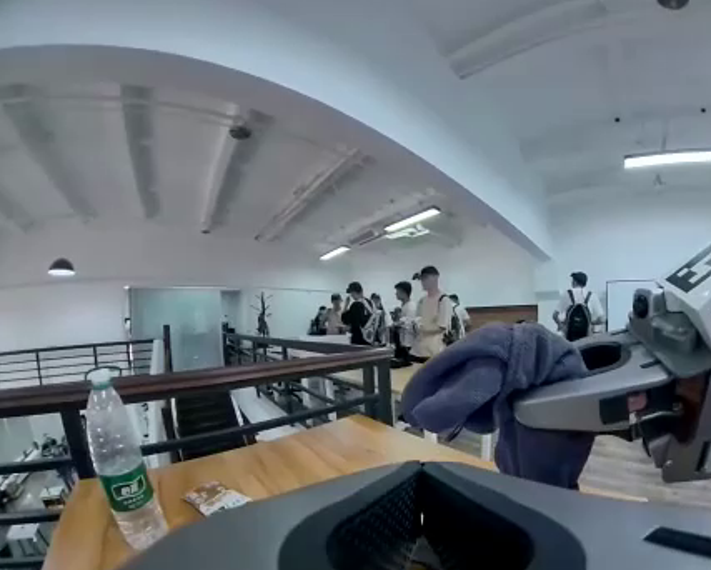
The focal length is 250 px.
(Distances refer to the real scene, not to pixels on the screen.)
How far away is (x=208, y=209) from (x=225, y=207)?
405 millimetres

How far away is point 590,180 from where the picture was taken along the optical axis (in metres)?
2.71

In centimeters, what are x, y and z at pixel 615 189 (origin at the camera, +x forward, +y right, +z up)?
(250.5, 364.1, 168.3)

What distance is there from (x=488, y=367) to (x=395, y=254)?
6.10 metres

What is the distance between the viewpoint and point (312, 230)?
6.10m

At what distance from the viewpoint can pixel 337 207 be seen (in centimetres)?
501.3

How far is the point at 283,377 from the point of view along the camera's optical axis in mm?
913

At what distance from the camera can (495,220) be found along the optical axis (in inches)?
87.98

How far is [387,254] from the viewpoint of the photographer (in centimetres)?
617.7

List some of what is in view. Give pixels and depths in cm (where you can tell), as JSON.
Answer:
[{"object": "railing", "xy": [213, 379], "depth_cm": 77.5}, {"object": "cloth", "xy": [493, 390], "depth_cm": 12.4}, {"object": "bottle", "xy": [124, 457]}]

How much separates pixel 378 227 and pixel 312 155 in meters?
1.84

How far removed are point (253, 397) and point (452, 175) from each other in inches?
150.21

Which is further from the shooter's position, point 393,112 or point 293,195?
point 293,195

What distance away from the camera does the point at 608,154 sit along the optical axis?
2.12 meters

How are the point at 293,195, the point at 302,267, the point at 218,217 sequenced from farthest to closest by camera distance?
the point at 302,267
the point at 218,217
the point at 293,195

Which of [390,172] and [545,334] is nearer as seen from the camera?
[545,334]

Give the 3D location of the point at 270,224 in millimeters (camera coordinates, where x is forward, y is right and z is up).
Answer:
(5686, -1866, 1351)

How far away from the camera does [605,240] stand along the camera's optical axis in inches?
102.19
